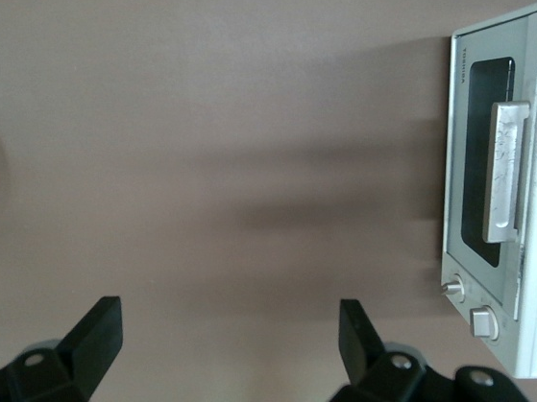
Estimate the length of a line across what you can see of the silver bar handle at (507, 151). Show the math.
Real size ≈ 13.4 cm
Opposite edges: (500, 242), (511, 102)
Apparent size = √((511 - 500)² + (242 - 102)²) = 140 px
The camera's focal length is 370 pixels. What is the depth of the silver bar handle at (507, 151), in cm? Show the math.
Distance = focal length × real size / apparent size = 370 × 13.4 / 140 = 35.4 cm
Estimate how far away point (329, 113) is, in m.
0.521
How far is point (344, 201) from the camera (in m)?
0.546
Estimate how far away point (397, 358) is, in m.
0.096
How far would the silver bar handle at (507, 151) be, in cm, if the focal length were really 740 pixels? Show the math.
Distance = focal length × real size / apparent size = 740 × 13.4 / 140 = 70.8 cm
